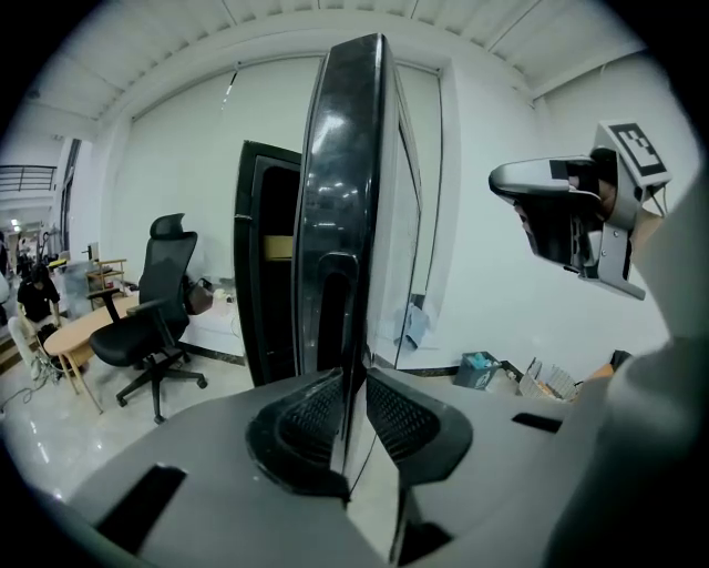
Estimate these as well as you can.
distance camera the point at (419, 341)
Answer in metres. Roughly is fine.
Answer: That's 1.02 m.
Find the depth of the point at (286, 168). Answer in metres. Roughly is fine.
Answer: It's 0.20 m away.
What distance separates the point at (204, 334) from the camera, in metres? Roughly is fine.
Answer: 0.97 m, roughly.
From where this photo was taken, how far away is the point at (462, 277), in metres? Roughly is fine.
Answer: Maybe 0.97 m.
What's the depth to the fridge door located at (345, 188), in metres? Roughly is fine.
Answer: 0.09 m.
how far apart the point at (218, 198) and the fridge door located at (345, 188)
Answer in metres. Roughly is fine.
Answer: About 1.43 m apart.
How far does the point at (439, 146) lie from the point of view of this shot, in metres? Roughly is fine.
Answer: Approximately 0.94 m.
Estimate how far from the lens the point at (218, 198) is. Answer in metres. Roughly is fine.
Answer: Somewhere near 0.95 m.
